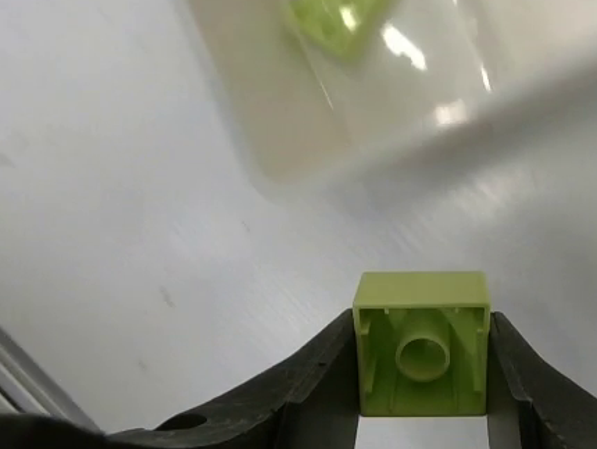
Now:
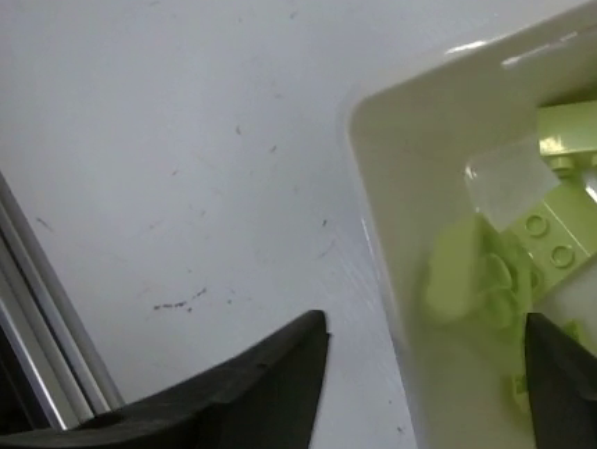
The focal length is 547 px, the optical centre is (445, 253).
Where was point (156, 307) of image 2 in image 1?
out of view
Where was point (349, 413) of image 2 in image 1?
[196, 222]
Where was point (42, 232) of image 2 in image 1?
out of view
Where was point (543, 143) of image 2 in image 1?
out of view
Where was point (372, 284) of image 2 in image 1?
[199, 93]
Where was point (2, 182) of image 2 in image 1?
out of view
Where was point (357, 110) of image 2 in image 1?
out of view
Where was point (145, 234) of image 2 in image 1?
out of view
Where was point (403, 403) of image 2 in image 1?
[246, 200]
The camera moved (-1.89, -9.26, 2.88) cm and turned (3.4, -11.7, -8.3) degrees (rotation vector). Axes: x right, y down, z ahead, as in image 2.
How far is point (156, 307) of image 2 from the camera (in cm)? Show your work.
Match in image 1: out of view, so can't triangulate
Depth by eye: about 31.5 cm
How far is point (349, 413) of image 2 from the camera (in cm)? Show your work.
Match in image 1: (196, 222)
Lens distortion: small
Without the rotation = (196, 222) rotated by (-3.4, 11.7, 8.3) degrees = (325, 230)
Disparity in y = 230 - 413 = -183 px
Pixels from centre = 230 - 253 = -23 px
Depth = (focal length * move down - pixels from centre * move ahead) / disparity = (547 * (-9.26) - (-23) * 2.88) / (-183) = (-5065.22 - (-66.24)) / (-183) = -4998.98 / (-183) = 27.3 cm
